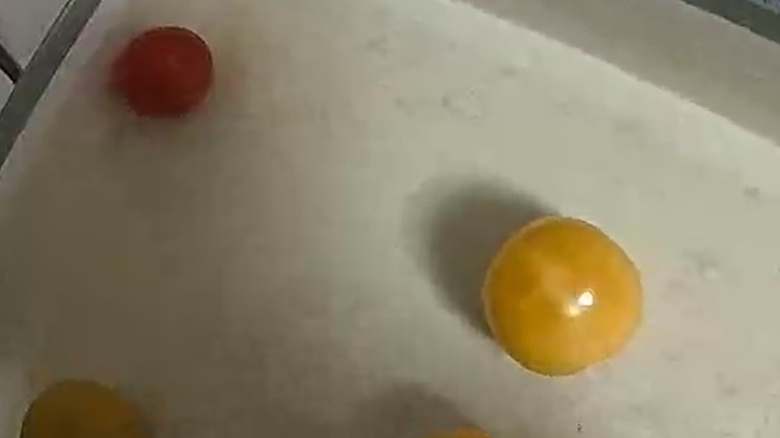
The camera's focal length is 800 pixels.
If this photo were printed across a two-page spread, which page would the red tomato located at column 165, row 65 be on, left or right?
left
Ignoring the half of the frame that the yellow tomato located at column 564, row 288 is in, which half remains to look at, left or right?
left
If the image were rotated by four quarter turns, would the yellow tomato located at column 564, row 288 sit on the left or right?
right
